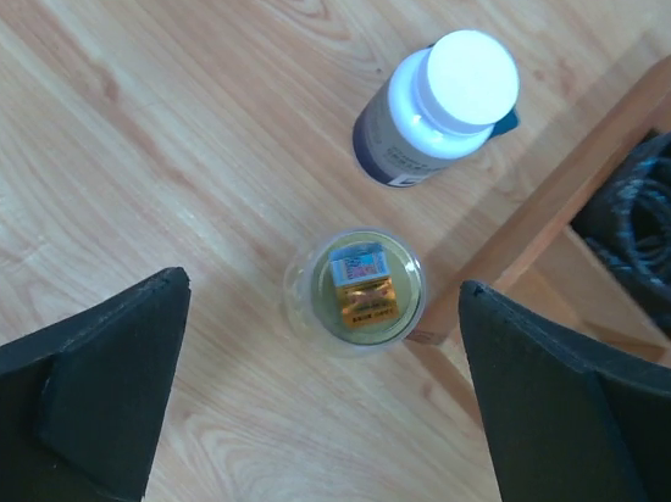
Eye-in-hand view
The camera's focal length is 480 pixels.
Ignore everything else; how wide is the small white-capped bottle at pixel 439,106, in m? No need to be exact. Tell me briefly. Measured across, the small white-capped bottle at pixel 439,106 comes to 0.05 metres.
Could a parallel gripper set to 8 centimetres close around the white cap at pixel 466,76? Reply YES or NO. YES
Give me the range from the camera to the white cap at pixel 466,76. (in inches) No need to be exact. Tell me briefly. The range from the camera to the white cap at pixel 466,76 is 7 inches.
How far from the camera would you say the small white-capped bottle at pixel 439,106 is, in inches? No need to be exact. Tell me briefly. The z-distance from the camera to the small white-capped bottle at pixel 439,106 is 7 inches.
